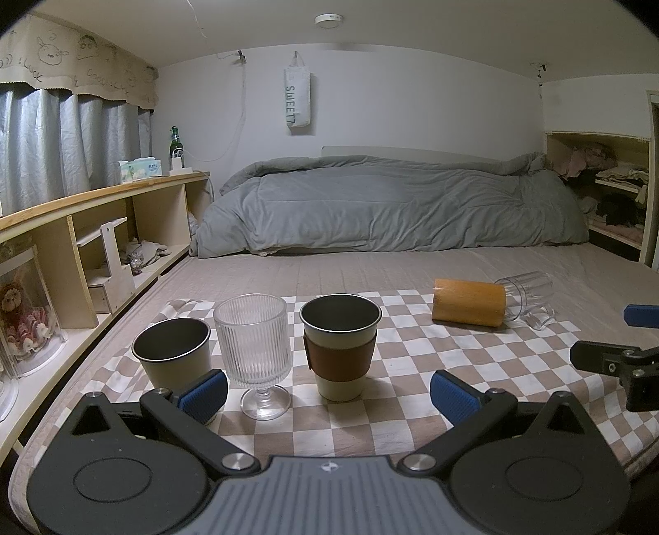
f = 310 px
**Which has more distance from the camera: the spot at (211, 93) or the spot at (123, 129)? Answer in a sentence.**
From the camera's viewpoint, the farther of the spot at (123, 129) and the spot at (211, 93) is the spot at (211, 93).

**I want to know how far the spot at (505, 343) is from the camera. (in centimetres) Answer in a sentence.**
In camera coordinates, the spot at (505, 343) has a depth of 41.3 centimetres.

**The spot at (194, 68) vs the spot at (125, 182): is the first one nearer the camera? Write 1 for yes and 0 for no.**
0

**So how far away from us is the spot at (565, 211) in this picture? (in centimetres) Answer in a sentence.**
The distance between the lens and the spot at (565, 211) is 115.3 centimetres.

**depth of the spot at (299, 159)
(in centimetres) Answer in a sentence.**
The spot at (299, 159) has a depth from the camera of 127.1 centimetres.

